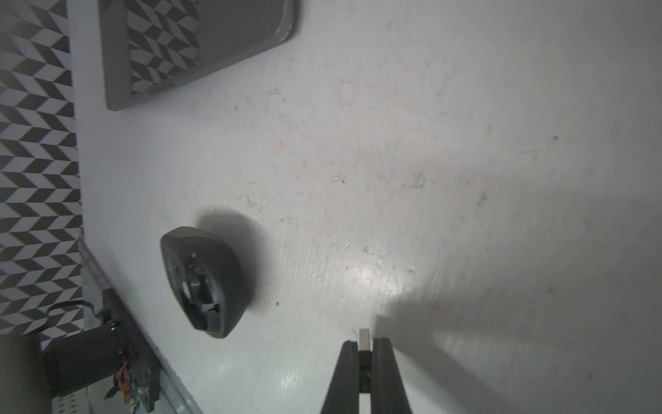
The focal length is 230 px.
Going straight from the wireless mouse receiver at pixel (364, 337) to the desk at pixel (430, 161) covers 7.4 centimetres.
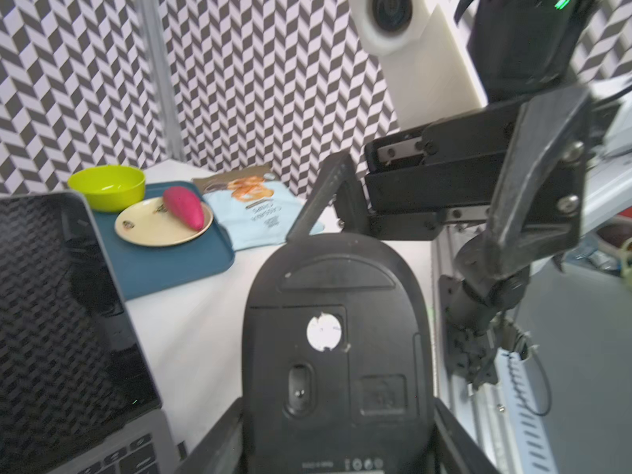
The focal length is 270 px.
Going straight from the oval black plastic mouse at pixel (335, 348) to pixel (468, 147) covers 11.3 centimetres.
